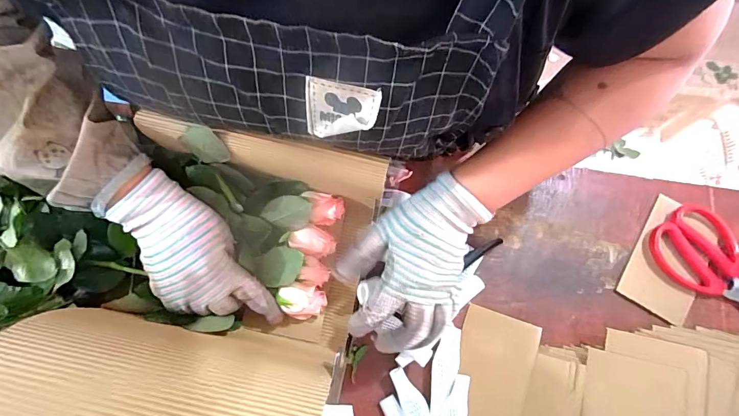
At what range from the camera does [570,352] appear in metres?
0.41

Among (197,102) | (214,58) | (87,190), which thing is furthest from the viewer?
(87,190)

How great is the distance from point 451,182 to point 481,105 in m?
0.09

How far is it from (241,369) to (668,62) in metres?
0.36

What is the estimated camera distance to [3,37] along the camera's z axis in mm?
278

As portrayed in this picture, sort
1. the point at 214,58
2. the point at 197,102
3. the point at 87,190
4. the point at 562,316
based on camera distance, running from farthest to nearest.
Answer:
the point at 562,316 → the point at 87,190 → the point at 197,102 → the point at 214,58

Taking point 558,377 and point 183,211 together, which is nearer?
point 183,211

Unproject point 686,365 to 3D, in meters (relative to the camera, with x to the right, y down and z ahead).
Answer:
(0.297, 0.147, 0.356)

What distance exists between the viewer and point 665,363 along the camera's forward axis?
36.3cm

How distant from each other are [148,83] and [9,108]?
0.464ft

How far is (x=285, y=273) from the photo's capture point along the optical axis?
357 millimetres

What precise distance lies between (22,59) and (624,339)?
570 mm

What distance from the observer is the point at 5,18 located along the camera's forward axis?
0.27 meters

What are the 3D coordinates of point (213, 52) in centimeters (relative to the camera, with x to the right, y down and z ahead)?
(-8.2, -8.2, 20.1)

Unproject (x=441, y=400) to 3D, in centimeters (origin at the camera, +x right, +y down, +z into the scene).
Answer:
(7.5, 20.0, 39.5)

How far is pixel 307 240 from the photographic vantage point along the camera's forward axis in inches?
14.54

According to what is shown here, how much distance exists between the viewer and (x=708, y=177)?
1.18 metres

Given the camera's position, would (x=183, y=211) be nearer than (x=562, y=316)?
Yes

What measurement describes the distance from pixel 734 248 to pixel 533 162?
329 millimetres

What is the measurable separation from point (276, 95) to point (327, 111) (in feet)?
0.10

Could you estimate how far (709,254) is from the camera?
17.34 inches

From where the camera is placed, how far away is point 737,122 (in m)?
1.01

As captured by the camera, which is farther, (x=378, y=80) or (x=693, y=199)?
(x=693, y=199)
